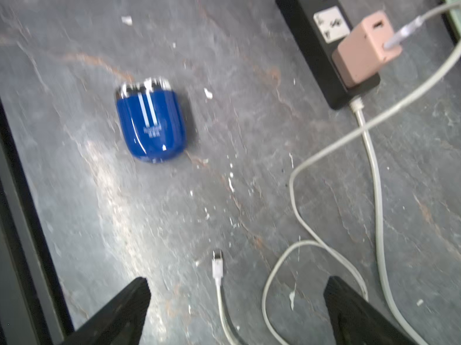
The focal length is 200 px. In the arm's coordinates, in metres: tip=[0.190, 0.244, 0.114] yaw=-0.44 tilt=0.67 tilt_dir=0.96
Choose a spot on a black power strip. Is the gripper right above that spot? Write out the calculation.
Black power strip: pixel (318, 23)
Spot straight below the gripper: (224, 250)
Error right in the image ≈ 0.096 m
Error up in the image ≈ 0.229 m
Image right, in the arm's axes = (cos(yaw), sin(yaw)) = (cos(-0.44), sin(-0.44)) = (0.905, -0.426)
Image up, in the arm's axes = (-sin(yaw), cos(yaw)) = (0.426, 0.905)
Move = error right × image right + error up × image up = 0.096 × (0.905, -0.426) + 0.229 × (0.426, 0.905) = (0.184, 0.166) m
Target = tip + move = (0.190, 0.244) + (0.184, 0.166) = (0.374, 0.410) m
Length of the move = √(0.184² + 0.166²) = 0.248 m
Lined up (within 0.02 m)? 0.248 ≥ 0.02, so no
